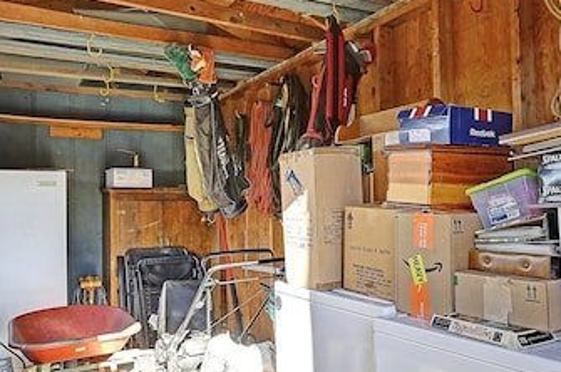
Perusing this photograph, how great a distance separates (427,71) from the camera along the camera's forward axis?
9.09 ft

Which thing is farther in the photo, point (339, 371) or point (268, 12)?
point (268, 12)

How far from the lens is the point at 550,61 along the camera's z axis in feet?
6.98

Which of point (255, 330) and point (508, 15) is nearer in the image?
point (508, 15)

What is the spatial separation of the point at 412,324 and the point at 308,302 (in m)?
0.59

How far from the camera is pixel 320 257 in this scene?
209 cm

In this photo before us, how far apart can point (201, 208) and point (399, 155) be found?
10.1 ft

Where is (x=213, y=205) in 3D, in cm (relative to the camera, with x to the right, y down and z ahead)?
(-56, 17, 460)

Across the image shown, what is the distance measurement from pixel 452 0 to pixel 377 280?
1475mm

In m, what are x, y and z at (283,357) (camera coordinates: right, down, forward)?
(0.02, 0.72, 2.24)

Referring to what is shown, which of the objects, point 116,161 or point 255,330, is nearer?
point 255,330

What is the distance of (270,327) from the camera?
4.39 meters

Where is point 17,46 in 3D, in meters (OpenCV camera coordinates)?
(-1.71, -0.91, 3.62)

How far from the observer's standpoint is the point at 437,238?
1680mm

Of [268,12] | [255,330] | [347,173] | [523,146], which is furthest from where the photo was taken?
[255,330]

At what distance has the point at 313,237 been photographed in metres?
2.09

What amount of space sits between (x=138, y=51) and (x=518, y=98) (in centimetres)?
256

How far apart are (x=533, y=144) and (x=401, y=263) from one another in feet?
1.88

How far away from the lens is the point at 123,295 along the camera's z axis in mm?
4947

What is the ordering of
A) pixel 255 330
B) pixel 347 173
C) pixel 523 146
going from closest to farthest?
pixel 523 146 → pixel 347 173 → pixel 255 330

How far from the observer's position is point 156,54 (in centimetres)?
389

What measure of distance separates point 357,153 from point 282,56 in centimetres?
184

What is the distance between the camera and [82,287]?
501 cm
